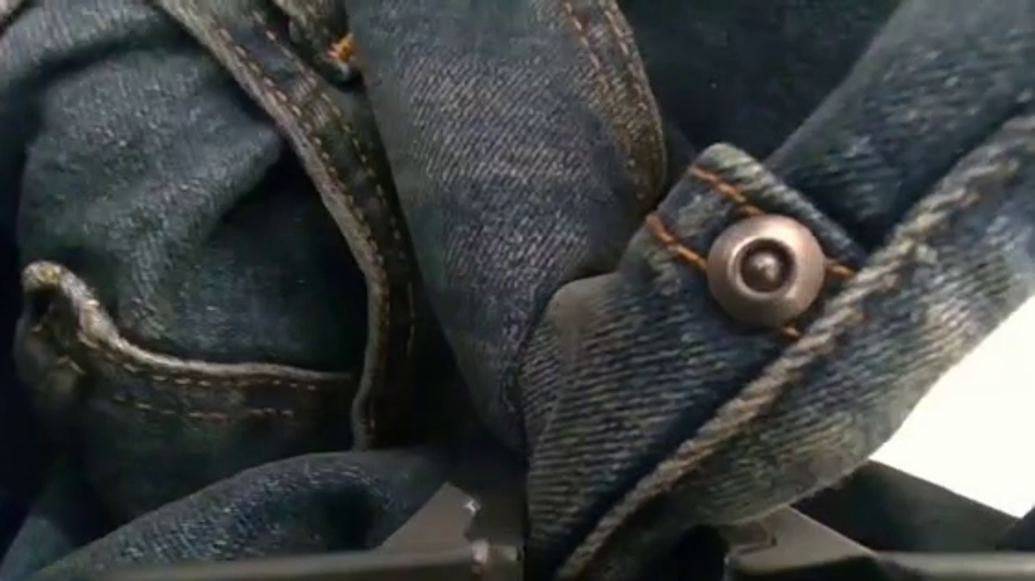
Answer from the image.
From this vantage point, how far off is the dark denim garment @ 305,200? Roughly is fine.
6 inches

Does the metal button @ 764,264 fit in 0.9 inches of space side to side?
yes

